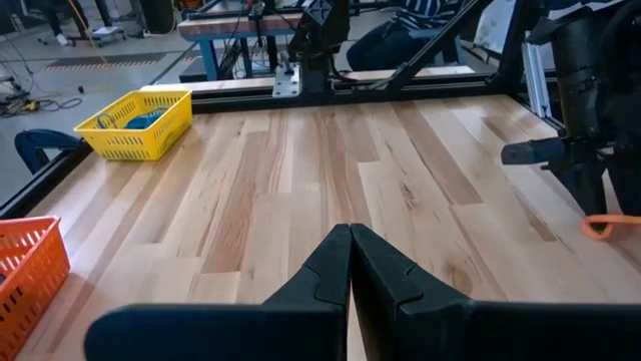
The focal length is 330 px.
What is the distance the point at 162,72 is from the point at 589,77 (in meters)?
4.092

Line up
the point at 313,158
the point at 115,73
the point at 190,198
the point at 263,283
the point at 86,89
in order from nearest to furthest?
the point at 263,283, the point at 190,198, the point at 313,158, the point at 86,89, the point at 115,73

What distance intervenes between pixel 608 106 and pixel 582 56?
5.2 cm

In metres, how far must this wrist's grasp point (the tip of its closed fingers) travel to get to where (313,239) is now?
0.228

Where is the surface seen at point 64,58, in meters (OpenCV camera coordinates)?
(-3.490, -1.683, 4.340)

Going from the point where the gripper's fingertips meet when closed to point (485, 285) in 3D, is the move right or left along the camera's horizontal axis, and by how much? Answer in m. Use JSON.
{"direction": "right", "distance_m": 0.130}

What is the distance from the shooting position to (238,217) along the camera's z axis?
0.366 m

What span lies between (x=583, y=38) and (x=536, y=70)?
0.908 ft

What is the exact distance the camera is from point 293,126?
1.787 feet

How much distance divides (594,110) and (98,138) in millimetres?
583

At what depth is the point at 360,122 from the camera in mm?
543

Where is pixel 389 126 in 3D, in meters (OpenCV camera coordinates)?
(0.108, -0.091, 0.527)

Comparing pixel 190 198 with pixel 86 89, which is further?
pixel 86 89

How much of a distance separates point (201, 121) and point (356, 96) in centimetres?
28.3

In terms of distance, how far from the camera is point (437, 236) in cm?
32.7

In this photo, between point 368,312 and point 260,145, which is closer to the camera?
point 368,312

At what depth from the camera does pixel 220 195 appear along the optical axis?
15.77 inches

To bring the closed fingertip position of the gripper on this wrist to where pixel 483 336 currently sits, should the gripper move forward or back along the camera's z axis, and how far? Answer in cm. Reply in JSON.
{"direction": "back", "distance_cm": 7.4}

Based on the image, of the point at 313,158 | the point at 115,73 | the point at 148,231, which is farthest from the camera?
the point at 115,73

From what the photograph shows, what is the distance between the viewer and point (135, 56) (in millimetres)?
4273

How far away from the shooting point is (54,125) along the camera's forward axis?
2.675 meters

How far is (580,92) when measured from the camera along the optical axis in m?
0.302

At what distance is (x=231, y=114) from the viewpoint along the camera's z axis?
0.595 meters

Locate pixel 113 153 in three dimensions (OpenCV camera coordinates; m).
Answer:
(-0.304, -0.043, 0.468)

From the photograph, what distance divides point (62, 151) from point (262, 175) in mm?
306

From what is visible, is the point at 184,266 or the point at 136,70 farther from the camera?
the point at 136,70

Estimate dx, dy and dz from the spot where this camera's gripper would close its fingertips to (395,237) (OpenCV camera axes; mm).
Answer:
(63, 36, 219)
